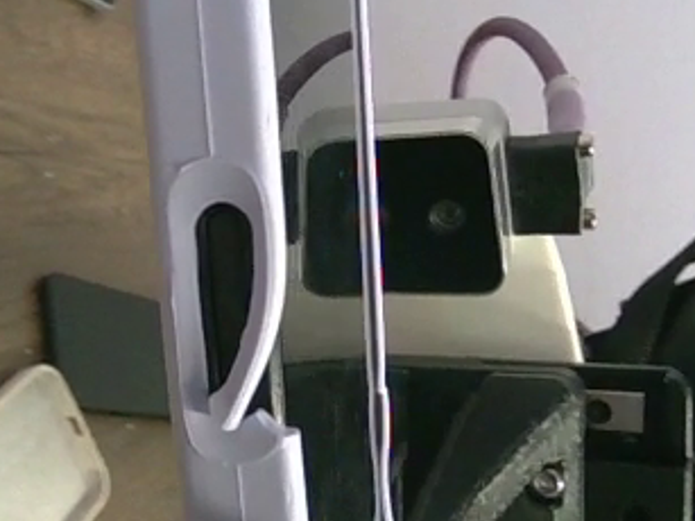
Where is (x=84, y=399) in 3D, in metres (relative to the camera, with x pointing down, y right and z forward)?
(0.070, -0.133, 0.436)

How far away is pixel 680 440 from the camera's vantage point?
0.213m

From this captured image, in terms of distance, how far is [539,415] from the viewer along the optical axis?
190mm

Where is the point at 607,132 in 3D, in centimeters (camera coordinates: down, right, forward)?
(-10.9, 21.9, 78.5)

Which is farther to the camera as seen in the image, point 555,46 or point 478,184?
point 555,46

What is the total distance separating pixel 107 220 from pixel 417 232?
34.2cm

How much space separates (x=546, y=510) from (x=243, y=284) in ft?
0.452

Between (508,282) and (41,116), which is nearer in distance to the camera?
(508,282)

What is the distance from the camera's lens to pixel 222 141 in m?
0.074

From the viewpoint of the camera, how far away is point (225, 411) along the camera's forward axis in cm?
7.7

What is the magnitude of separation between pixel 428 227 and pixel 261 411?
13.9 centimetres

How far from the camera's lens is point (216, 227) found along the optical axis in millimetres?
76

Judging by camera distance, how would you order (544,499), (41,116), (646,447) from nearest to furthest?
(544,499) → (646,447) → (41,116)

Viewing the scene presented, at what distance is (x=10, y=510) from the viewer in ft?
1.198

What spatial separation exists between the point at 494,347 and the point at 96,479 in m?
0.268

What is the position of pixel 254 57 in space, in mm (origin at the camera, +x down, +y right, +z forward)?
(-17, -8, 73)

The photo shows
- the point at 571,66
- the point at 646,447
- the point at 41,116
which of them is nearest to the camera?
the point at 646,447

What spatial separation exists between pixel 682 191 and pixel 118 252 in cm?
48.8

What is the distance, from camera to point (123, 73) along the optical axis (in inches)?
23.18

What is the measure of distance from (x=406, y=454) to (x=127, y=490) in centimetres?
29.1

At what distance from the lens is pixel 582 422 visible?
0.200m

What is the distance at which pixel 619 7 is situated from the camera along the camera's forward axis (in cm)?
77.5

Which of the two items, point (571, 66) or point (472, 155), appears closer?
point (472, 155)
